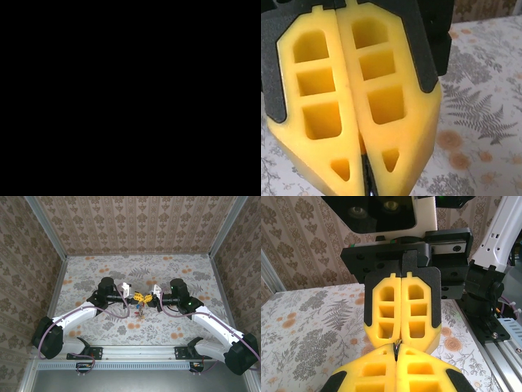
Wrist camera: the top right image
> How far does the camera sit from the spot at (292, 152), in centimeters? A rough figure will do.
7cm
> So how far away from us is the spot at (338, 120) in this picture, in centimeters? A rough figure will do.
8cm
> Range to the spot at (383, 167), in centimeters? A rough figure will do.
7cm
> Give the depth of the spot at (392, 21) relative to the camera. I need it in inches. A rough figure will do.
3in
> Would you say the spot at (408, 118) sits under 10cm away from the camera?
Yes
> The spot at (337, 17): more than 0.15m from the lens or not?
No
